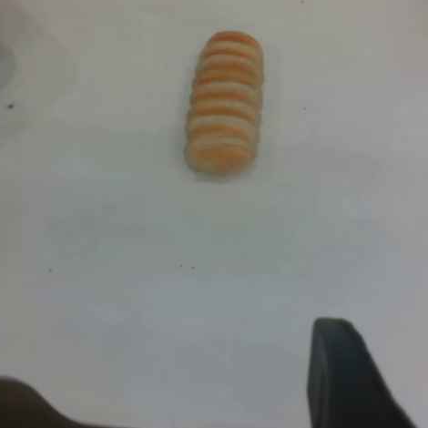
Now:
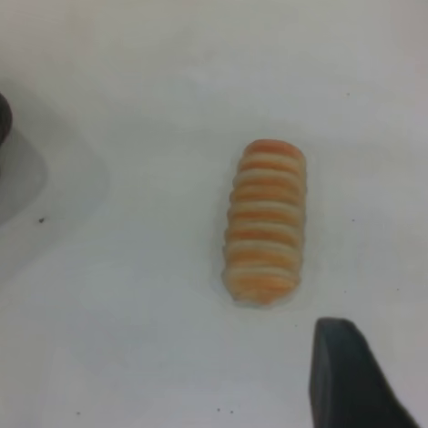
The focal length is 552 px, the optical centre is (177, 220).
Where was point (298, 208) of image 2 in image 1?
[256, 90]
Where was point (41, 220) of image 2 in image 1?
[10, 106]
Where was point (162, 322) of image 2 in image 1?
[128, 195]
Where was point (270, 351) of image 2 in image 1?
[229, 217]
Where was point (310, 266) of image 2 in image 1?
[266, 147]
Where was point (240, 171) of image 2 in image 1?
[202, 59]
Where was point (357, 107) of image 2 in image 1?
[311, 12]
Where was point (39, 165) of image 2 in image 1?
[8, 57]
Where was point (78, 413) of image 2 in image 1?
[49, 271]
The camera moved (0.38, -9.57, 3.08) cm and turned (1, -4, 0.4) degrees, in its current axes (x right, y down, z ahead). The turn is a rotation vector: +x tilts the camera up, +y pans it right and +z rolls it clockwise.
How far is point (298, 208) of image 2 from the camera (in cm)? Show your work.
Same point in image 1: (256, 90)
Lens distortion: small
With the camera's turn undone = (256, 90) rotated by (-1, 4, -0.4) degrees = (295, 98)
Disparity in y = 98 − 208 = -110 px
Pixels from centre = 98 − 220 = -122 px
Depth = (focal length × move down − pixels from centre × move ahead) / disparity = (552 × (-9.57) − (-122) × 3.08) / (-110) = (-5282.64 − (-375.76)) / (-110) = -4906.88 / (-110) = 44.6 cm
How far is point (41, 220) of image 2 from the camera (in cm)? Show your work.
Same point in image 1: (10, 106)
Lens distortion: small
With the camera's turn undone = (10, 106) rotated by (-1, 4, -0.4) degrees = (51, 119)
Disparity in y = 119 − 220 = -101 px
Pixels from centre = 119 − 220 = -101 px
Depth = (focal length × move down − pixels from centre × move ahead) / disparity = (552 × (-9.57) − (-101) × 3.08) / (-101) = (-5282.64 − (-311.08)) / (-101) = -4971.56 / (-101) = 49.2 cm
